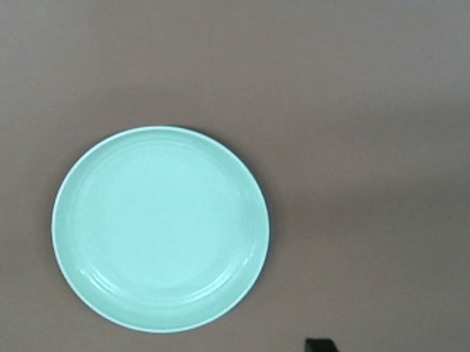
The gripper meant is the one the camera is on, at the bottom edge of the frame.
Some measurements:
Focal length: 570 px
distance, fingertips to the blue plate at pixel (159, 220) - 371 mm.
